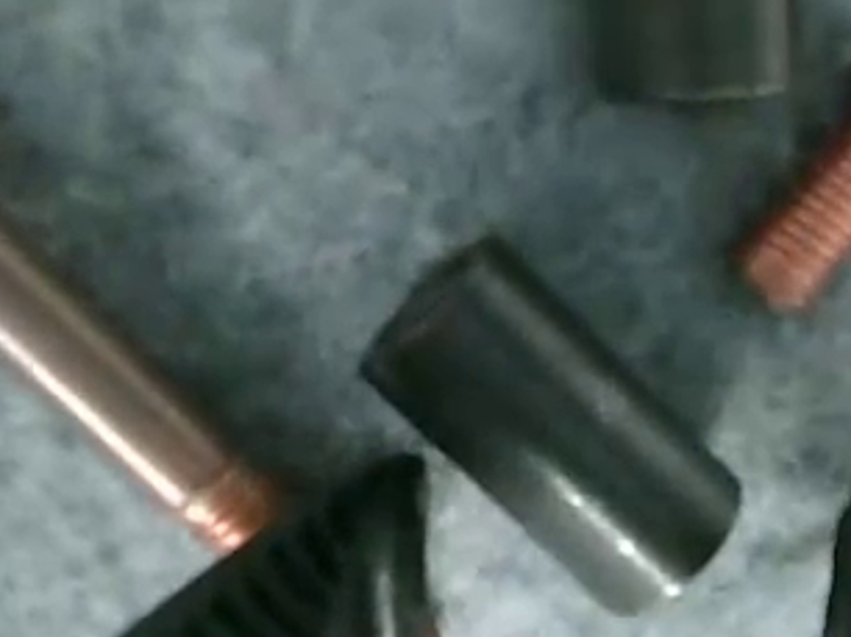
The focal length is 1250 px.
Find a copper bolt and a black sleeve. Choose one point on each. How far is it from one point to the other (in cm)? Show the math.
Copper bolt: at (9, 301), depth ≈ 10.6 cm
Black sleeve: at (552, 418), depth ≈ 10.7 cm
Offset in the image plane ≈ 4.7 cm
Depth offset = 10.7 − 10.6 = 0.1 cm
Total distance = √(offset in the image plane² + depth offset²) = √(4.7² + 0.1²) = 4.7 cm
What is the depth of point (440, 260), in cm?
11.8
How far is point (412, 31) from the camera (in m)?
0.115
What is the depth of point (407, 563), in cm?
11.4
